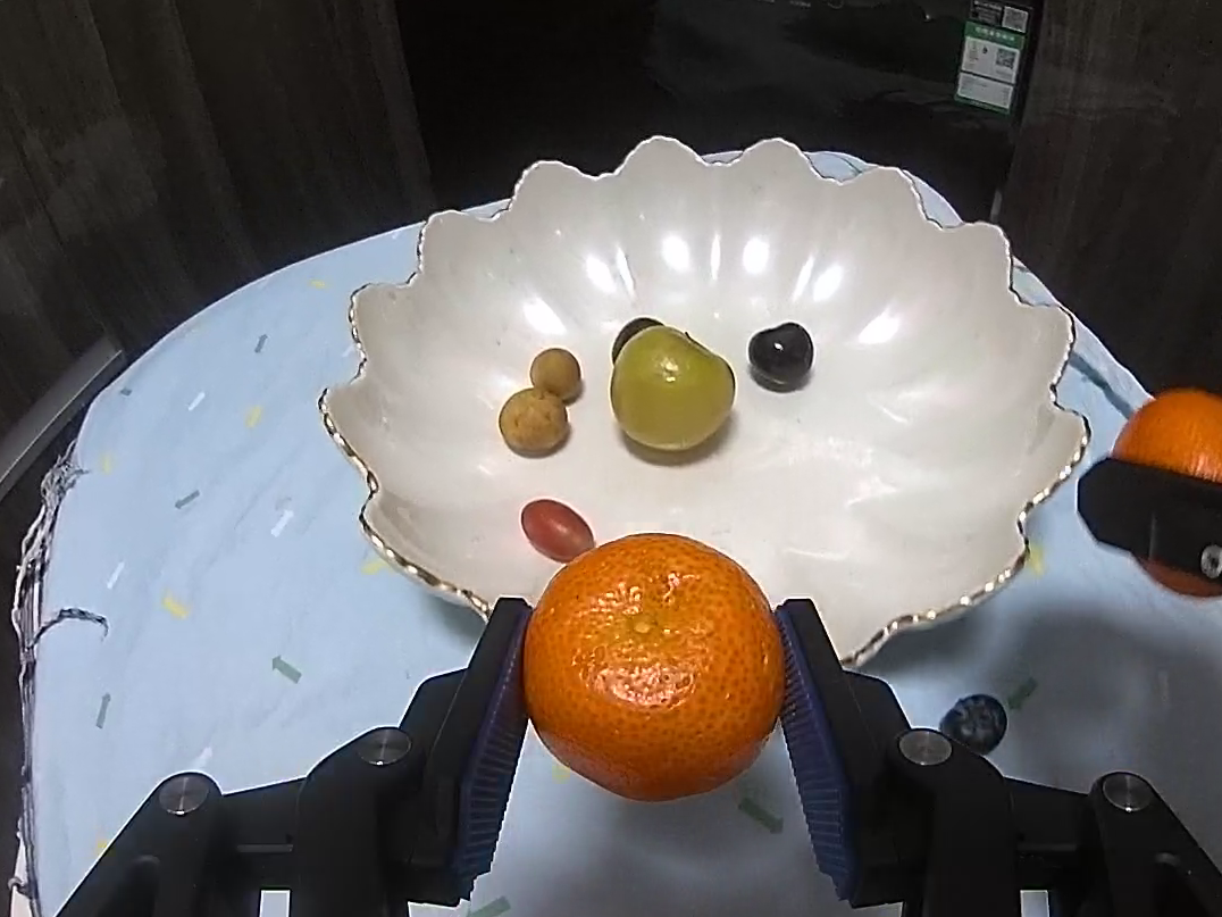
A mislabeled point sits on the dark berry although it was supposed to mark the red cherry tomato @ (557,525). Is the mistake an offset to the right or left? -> right
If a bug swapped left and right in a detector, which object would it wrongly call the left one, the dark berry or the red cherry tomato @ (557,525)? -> the dark berry
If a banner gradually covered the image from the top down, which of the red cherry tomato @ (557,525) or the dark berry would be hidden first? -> the dark berry
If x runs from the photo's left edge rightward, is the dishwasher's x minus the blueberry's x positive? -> no
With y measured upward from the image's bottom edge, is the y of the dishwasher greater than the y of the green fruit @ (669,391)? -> yes
